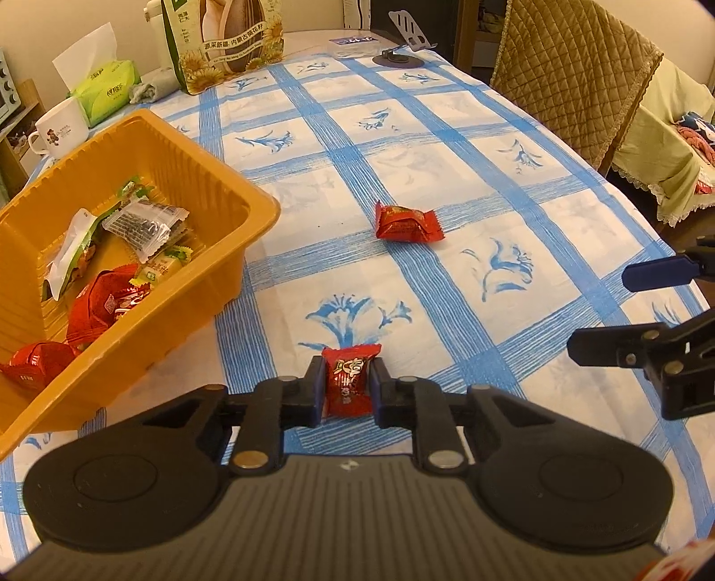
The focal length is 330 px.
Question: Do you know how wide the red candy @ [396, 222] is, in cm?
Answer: About 2.2 centimeters.

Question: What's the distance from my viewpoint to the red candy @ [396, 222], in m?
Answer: Around 0.212 meters.

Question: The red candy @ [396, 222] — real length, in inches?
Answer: That's around 1.8 inches.

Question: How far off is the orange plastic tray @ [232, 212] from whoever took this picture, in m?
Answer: Around 0.175 meters.

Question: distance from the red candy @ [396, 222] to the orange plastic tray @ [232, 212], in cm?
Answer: About 10.2 centimeters.

